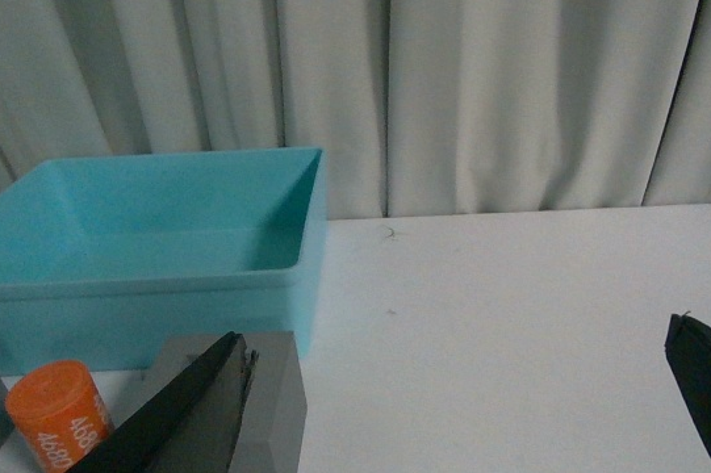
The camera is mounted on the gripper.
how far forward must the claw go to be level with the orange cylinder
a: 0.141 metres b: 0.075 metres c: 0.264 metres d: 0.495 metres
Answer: a
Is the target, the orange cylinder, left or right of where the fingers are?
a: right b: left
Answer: b
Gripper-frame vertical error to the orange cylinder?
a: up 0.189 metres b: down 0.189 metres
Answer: b
